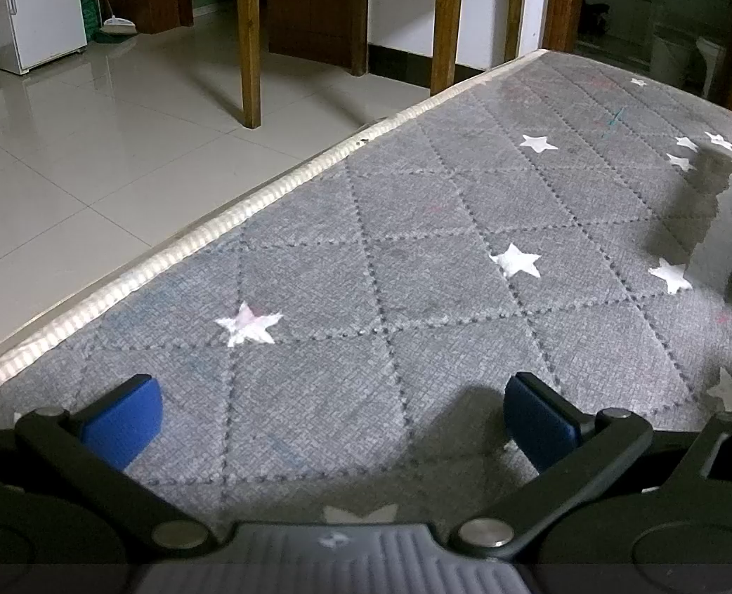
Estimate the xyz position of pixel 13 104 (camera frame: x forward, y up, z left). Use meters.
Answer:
(2.060, 0.938, 1.756)

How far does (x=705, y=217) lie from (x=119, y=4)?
3784 millimetres

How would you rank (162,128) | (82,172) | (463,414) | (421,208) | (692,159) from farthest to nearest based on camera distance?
(162,128), (82,172), (692,159), (421,208), (463,414)

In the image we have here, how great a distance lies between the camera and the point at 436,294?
0.645 ft

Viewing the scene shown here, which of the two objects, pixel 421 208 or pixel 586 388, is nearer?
pixel 586 388

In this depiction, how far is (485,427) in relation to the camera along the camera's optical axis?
0.499 feet

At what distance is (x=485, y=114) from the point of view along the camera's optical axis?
1.088 feet

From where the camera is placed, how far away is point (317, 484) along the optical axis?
0.137 metres

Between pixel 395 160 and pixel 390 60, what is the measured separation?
215.4 centimetres

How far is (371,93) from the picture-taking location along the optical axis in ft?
6.856

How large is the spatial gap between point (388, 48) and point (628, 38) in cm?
221.8

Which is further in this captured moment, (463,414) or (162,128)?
(162,128)

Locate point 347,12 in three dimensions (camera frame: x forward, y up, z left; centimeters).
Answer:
(215.6, 130.0, 7.2)

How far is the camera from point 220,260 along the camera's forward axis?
206mm

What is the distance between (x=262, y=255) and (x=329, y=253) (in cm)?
2.7

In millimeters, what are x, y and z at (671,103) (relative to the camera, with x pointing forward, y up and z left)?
(395, 168, -280)

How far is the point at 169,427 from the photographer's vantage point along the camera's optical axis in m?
0.146

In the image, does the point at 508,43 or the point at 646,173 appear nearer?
the point at 646,173

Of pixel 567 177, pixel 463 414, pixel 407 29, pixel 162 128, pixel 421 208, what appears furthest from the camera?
pixel 407 29

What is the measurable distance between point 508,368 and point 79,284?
1.219 m

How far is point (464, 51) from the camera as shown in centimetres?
197.1

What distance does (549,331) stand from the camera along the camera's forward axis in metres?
0.183

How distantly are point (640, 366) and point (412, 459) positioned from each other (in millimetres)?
92
